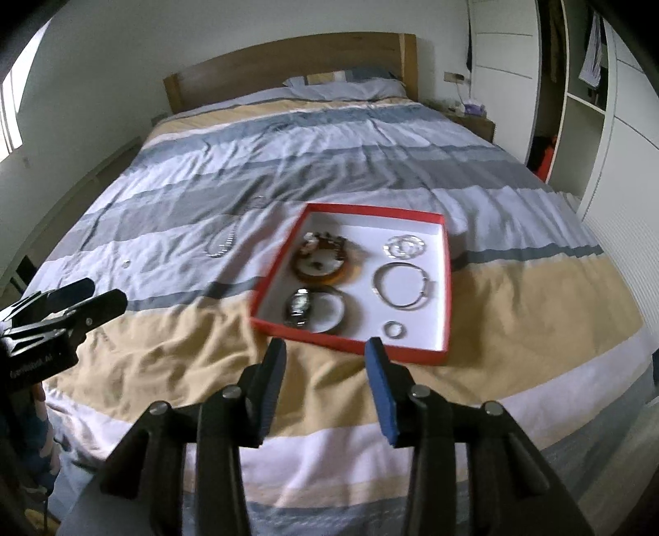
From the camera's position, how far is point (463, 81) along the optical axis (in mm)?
1291

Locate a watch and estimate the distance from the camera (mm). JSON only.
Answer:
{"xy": [298, 306], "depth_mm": 293}

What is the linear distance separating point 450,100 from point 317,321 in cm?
207.8

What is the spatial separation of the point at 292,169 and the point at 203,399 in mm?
508

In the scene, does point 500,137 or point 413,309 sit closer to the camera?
point 413,309

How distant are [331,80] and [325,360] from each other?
1.708 metres

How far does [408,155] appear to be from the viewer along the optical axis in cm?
55.1

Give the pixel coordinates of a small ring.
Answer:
[126,262]

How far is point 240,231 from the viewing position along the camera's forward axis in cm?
41.2

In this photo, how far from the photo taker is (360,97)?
119.2cm

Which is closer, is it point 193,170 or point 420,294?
point 420,294

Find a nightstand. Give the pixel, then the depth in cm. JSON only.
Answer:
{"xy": [473, 120], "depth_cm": 125.6}

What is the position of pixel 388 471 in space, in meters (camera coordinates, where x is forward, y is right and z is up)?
(0.159, 0.052, -0.160)

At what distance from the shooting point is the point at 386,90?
3.864 feet

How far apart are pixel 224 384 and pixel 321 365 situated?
0.338ft

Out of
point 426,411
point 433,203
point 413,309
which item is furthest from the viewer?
point 433,203

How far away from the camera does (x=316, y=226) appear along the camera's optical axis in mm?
383

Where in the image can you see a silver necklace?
(230, 243)

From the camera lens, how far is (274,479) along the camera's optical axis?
0.546ft

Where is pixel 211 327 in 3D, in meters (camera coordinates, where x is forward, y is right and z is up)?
(0.282, -0.139, -0.061)

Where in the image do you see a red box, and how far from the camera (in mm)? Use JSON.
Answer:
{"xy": [446, 280], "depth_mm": 258}

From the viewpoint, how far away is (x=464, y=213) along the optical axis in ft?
1.210

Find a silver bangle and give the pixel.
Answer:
[401, 284]
